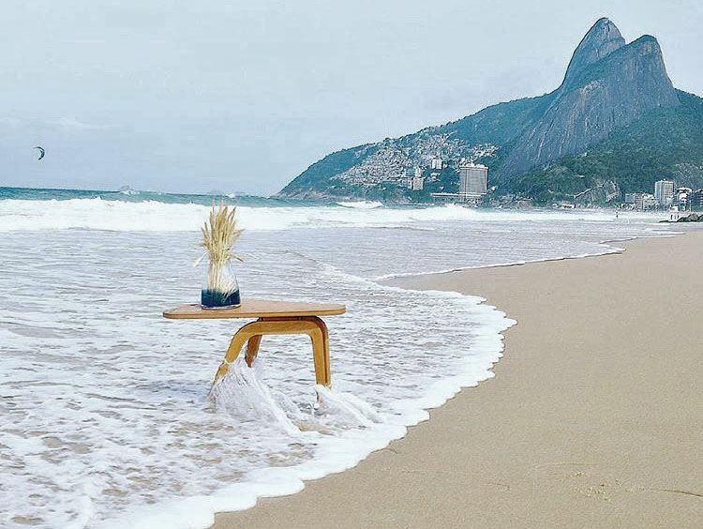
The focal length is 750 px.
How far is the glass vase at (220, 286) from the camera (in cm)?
365.8
